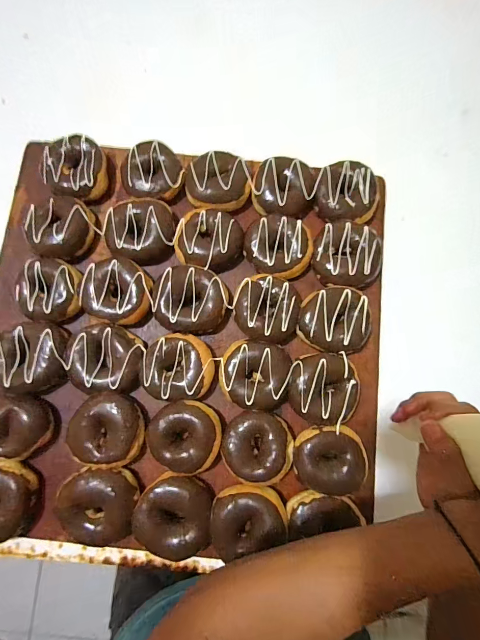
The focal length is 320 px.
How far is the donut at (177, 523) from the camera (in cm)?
40.2
